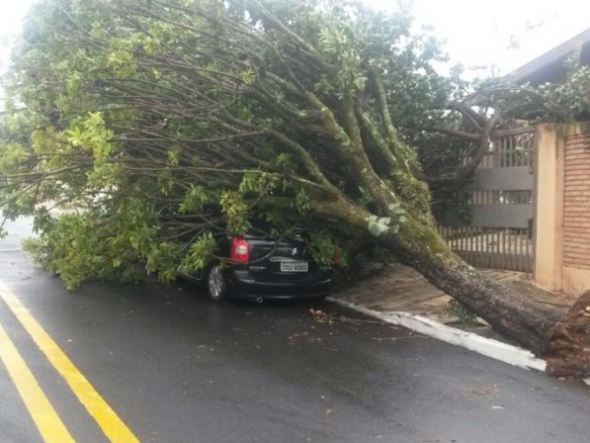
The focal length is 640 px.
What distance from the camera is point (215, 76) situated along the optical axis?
776 centimetres

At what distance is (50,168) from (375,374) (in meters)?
4.72

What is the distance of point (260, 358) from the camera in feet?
20.0

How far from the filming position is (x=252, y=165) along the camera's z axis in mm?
8020

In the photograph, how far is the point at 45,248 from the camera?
10514mm

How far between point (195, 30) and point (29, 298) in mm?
4293

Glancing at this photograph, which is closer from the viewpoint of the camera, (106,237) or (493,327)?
(493,327)

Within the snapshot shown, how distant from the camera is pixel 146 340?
6641mm

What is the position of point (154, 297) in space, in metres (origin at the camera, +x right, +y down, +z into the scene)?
(-2.04, 1.10, 9.23)

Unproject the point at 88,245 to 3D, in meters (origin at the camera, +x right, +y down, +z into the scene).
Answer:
(-2.69, 0.32, 8.20)

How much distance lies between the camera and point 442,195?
414 inches

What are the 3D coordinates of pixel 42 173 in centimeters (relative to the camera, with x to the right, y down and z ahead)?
(-318, -61, 791)

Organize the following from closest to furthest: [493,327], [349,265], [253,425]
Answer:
[253,425]
[493,327]
[349,265]

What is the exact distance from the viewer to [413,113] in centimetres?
1041

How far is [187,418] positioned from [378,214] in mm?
4275

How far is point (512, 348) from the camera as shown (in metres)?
6.32

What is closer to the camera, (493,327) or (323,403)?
(323,403)

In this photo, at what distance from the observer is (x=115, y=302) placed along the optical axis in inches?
347

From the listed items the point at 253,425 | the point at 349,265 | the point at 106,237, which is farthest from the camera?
the point at 349,265

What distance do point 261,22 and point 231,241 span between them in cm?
280

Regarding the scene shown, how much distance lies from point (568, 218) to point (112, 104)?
19.7 ft

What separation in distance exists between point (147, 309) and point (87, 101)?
2771 millimetres

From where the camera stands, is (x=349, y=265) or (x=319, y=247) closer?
(x=319, y=247)
